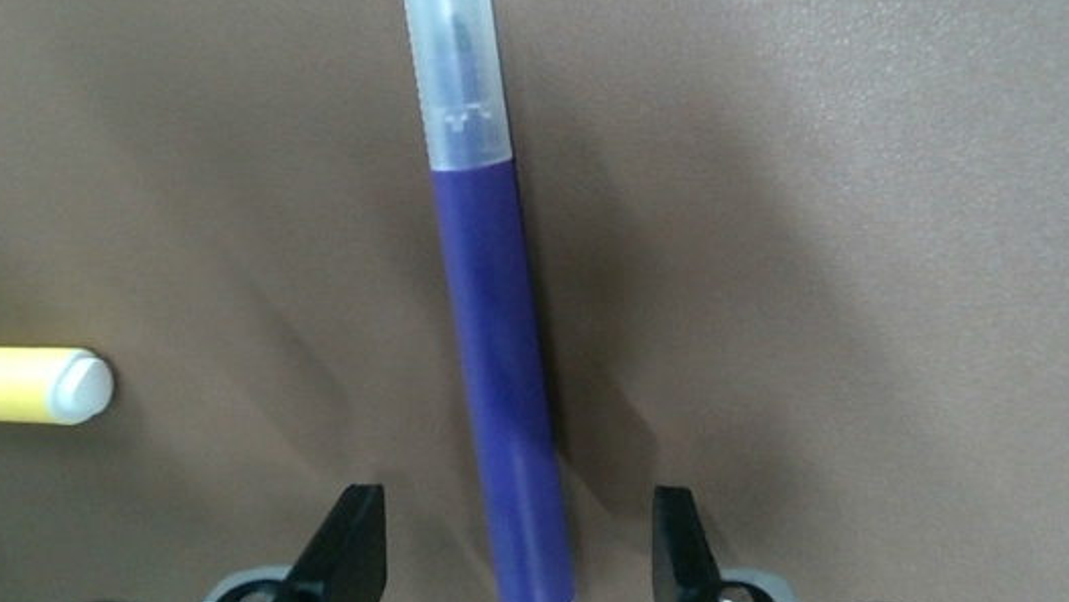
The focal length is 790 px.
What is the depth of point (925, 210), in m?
0.140
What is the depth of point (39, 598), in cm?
18.2
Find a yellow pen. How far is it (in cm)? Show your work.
Pixel: (55, 385)
Edges: (10, 419), (11, 347)
Span in pixels = √((11 − 10)² + (419 − 347)²) = 72 px
Real span ≈ 1.4 cm
Depth = focal length × real span / span in pixels = 790 × 1.4 / 72 = 15.4 cm
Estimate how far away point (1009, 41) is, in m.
0.133
